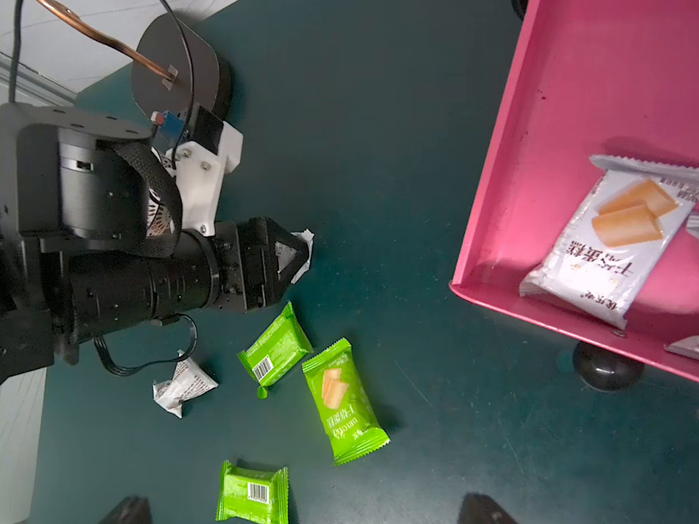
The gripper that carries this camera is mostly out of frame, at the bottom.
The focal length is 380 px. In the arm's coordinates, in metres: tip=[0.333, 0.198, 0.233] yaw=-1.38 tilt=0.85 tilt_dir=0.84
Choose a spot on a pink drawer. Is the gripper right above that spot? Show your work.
Pink drawer: at (501, 151)
Spot straight below the gripper: (471, 432)
Gap right in the picture ≈ 0.040 m
Gap up in the picture ≈ 0.153 m
Picture right, in the arm's axes = (cos(yaw), sin(yaw)) = (cos(-1.38), sin(-1.38)) = (0.190, -0.982)
Picture up, in the arm's axes = (-sin(yaw), cos(yaw)) = (0.982, 0.190)
Move = gap right · picture right + gap up · picture up = 0.040 · (0.190, -0.982) + 0.153 · (0.982, 0.190) = (0.158, -0.010) m
Target = tip + move = (0.333, 0.198) + (0.158, -0.010) = (0.491, 0.188) m
Length of the move = √(0.158² + (-0.010)²) = 0.158 m
Lined up (within 0.02 m)? 0.158 ≥ 0.02, so no
